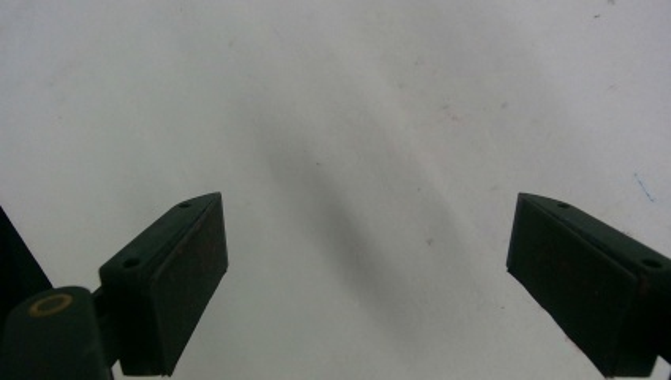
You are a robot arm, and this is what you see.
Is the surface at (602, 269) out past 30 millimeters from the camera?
yep
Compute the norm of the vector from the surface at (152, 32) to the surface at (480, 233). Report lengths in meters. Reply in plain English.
A straight line from the surface at (152, 32) to the surface at (480, 233) would be 0.171 meters long.
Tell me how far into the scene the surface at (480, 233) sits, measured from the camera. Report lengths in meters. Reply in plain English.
The distance between the lens and the surface at (480, 233) is 0.149 meters.
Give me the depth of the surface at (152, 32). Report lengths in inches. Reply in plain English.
Looking through the camera, the surface at (152, 32) is about 6.1 inches away.
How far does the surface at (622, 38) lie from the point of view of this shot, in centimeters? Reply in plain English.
The depth of the surface at (622, 38) is 13.9 centimeters.
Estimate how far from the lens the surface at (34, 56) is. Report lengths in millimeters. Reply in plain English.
From where the picture was taken, the surface at (34, 56) is about 159 millimeters away.
